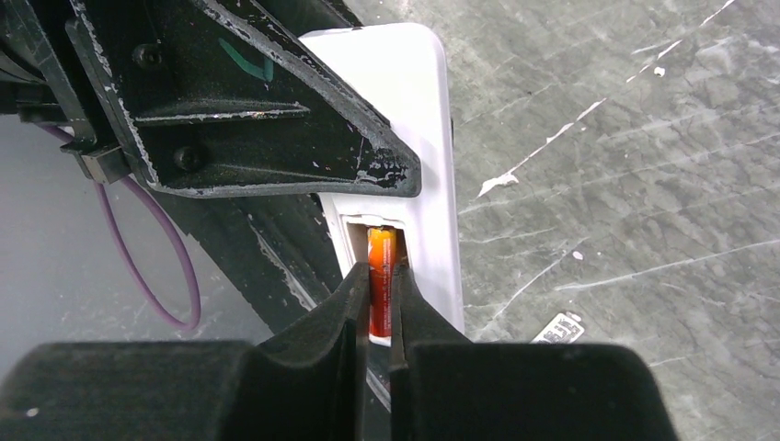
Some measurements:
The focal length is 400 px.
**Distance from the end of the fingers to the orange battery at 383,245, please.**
1.6 centimeters.

